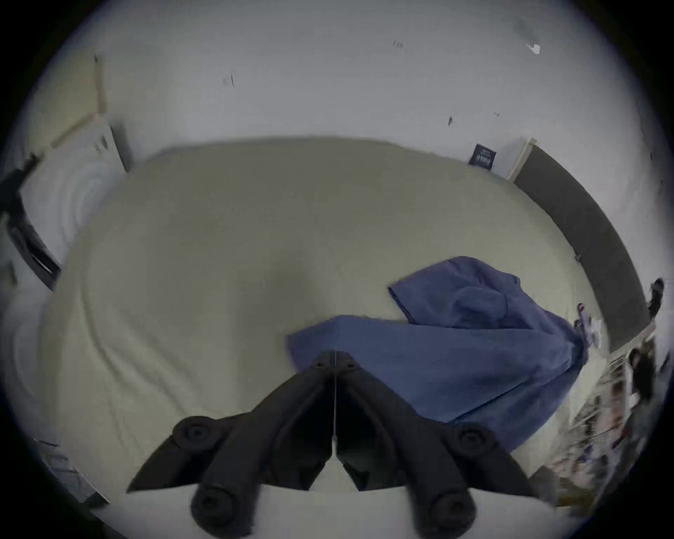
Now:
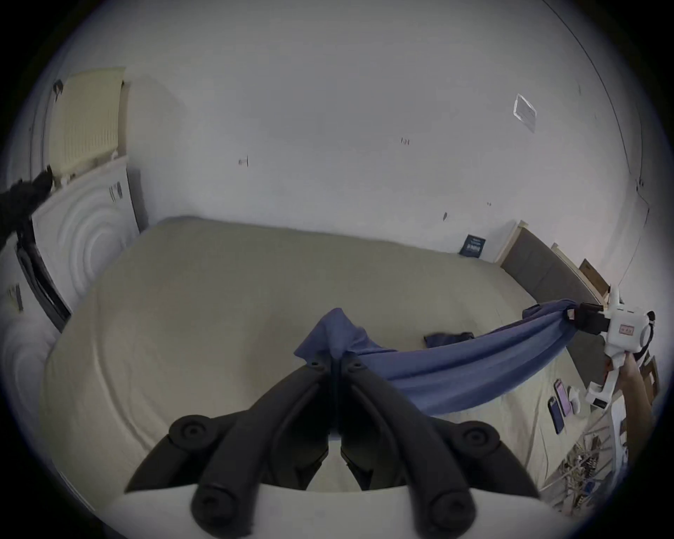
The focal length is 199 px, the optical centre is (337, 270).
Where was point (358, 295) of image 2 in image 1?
[360, 178]
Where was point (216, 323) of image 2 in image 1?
[198, 214]
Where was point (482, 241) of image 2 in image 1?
[493, 154]
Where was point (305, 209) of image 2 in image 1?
[296, 115]
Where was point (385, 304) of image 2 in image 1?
[392, 186]
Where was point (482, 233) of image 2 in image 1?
[492, 145]
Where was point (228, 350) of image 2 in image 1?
[209, 235]
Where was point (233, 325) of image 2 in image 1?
[216, 212]
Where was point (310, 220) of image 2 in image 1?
[303, 127]
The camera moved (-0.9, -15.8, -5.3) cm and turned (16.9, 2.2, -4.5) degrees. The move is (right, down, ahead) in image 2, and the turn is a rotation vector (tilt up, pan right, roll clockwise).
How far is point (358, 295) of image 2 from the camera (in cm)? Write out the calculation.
Match in image 1: (360, 178)
Lens distortion: too large to triangulate
Estimated depth ≈ 58.0 cm
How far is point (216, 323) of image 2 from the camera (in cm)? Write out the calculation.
Match in image 1: (198, 214)
Lens distortion: too large to triangulate
Estimated depth ≈ 39.4 cm
